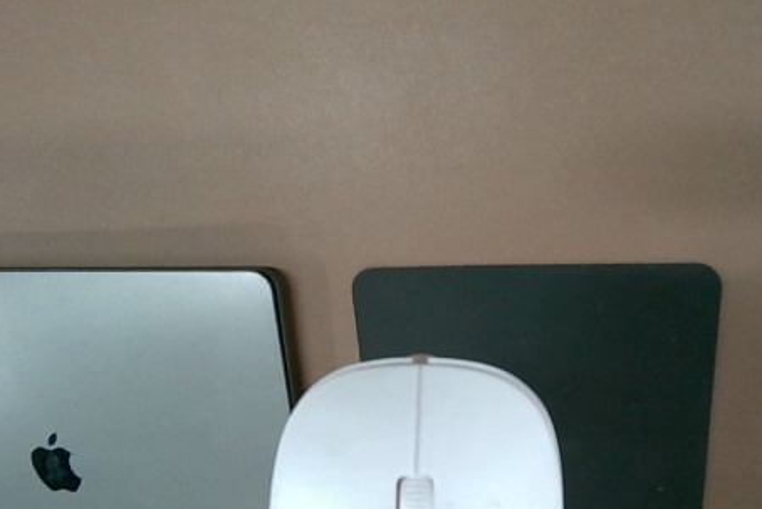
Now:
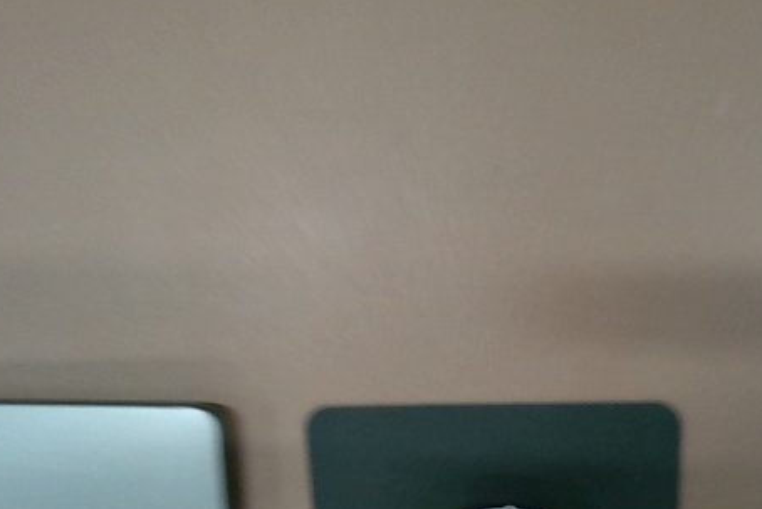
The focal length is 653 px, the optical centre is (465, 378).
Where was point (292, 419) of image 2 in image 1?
[342, 280]
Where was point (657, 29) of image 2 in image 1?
out of view
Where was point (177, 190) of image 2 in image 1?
[220, 51]
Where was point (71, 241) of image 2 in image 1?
[123, 107]
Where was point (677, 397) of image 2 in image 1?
[719, 257]
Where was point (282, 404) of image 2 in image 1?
[332, 267]
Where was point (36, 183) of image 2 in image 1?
[85, 49]
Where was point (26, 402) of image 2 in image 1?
[97, 267]
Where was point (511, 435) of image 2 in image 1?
[552, 296]
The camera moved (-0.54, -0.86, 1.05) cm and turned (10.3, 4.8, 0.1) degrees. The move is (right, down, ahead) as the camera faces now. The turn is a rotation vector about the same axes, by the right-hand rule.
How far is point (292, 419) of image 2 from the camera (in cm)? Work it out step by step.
Match in image 1: (342, 280)
Lens distortion: small
Without the rotation = (342, 280) rotated by (-10.3, -4.8, -0.1) degrees = (286, 398)
Disparity in y = 398 - 419 = -21 px
Pixels from centre = 398 - 378 = 20 px
Depth = (focal length * move down - pixels from centre * move ahead) / disparity = (653 * (-0.86) - 20 * 1.05) / (-21) = (-561.58 - 21) / (-21) = -582.58 / (-21) = 27.7 cm
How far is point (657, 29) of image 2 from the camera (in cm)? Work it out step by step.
Match in image 1: out of view, so can't triangulate
Depth by eye ≈ 24.5 cm
